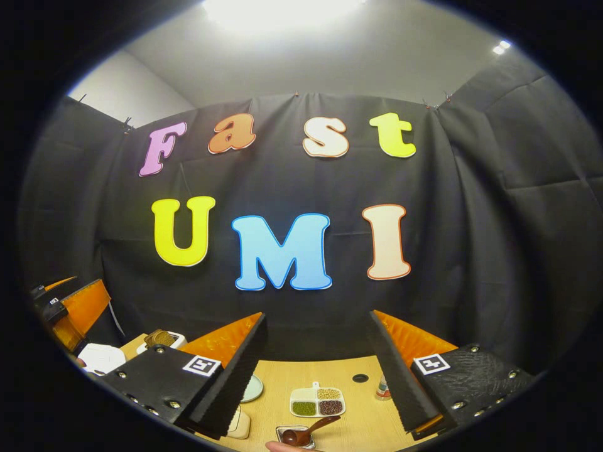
- What's the range from the camera to the surface at 176,250?
a. 34.4 centimeters
b. 67.4 centimeters
- b
- What's the range from the camera to the surface at 434,260?
a. 34.3 centimeters
b. 11.0 centimeters
c. 60.6 centimeters
d. 19.5 centimeters
- c
- What's the range from the camera to the surface at 421,206?
a. 33.1 centimeters
b. 134.1 centimeters
c. 66.6 centimeters
d. 16.4 centimeters
- c
- What's the range from the camera to the surface at 411,120?
a. 53.6 centimeters
b. 38.3 centimeters
c. 105.0 centimeters
d. 75.0 centimeters
- d
- What's the range from the camera to the surface at 275,181?
a. 33.2 centimeters
b. 150.2 centimeters
c. 70.6 centimeters
- c
- What's the range from the camera to the surface at 329,208?
a. 47.5 centimeters
b. 68.2 centimeters
- b
- The surface at 150,210 from the surface at 329,208, distance?
a. 158.1 centimeters
b. 36.6 centimeters
c. 76.1 centimeters
- c
